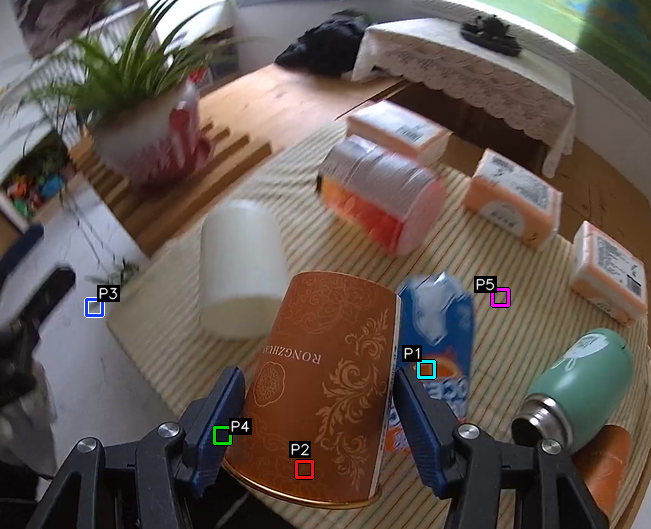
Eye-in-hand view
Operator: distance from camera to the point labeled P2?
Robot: 0.080 m.
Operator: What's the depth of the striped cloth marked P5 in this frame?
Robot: 0.258 m.
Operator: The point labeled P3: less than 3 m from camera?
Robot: Yes.
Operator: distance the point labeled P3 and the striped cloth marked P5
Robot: 1.533 m.
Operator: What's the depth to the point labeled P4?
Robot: 0.080 m.
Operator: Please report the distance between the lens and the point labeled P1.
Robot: 0.167 m.
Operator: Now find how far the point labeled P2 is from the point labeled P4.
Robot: 0.029 m.
